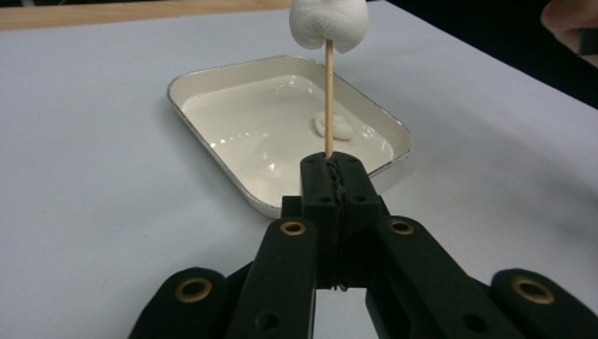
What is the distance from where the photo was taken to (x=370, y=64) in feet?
1.196

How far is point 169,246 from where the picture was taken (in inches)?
6.24

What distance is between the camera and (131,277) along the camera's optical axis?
0.473 ft

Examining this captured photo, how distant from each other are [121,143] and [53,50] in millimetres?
131

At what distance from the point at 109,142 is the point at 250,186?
9.6cm

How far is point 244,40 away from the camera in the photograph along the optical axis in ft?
1.103

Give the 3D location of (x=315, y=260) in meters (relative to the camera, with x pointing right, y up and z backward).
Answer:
(0.003, -0.019, -0.063)

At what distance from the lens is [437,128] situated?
0.299 m

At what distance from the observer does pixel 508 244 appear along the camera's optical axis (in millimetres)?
213

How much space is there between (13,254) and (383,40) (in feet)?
1.440

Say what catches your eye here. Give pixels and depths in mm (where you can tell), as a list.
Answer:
- skewer (328,98)
- marshmallow (329,23): 120 mm
- tray (211,141)

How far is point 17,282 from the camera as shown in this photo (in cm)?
13.2

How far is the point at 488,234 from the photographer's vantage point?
215 millimetres

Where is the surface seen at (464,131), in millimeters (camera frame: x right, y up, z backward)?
(165, 38, -306)

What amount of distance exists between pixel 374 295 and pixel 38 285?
0.146 metres

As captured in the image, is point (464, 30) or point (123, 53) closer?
point (123, 53)

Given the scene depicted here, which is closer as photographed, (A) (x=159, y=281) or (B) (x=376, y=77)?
(A) (x=159, y=281)

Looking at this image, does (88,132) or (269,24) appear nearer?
(88,132)
